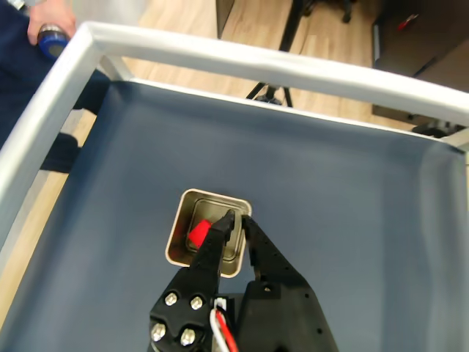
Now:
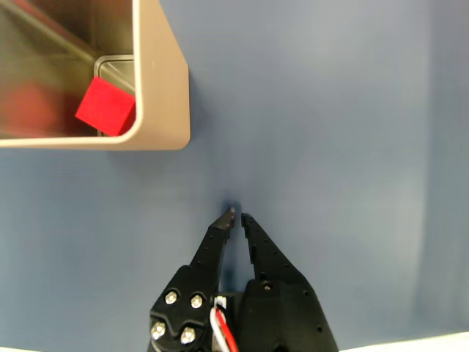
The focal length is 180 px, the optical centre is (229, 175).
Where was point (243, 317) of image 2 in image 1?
on the gripper
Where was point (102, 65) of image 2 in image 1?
[201, 200]
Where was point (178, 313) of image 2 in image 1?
on the gripper
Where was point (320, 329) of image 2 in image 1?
on the gripper
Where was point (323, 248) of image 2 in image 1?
out of view
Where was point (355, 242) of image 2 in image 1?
out of view
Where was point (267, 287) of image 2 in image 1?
on the gripper
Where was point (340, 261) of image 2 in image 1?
out of view
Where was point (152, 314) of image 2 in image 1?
on the gripper
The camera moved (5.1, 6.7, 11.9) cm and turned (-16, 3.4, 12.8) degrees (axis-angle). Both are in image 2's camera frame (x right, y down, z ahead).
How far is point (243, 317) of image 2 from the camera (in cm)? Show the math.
In image 1: it moves with the camera, so can't triangulate
Depth: about 6.9 cm
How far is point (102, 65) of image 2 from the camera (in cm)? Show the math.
In image 1: (201, 200)
Lens distortion: small
With the camera's turn undone = (201, 200) rotated by (16, -3.4, -12.8) degrees = (191, 157)
Shift in y = 157 - 65 = 92 px
Pixels from centre = 157 - 175 = -18 px
Depth = (focal length * move down - pixels from centre * move ahead) / shift = (180 * 6.7 - (-18) * 11.9) / 92 = (1206 - (-214.2)) / 92 = 1420.2 / 92 = 15.4 cm
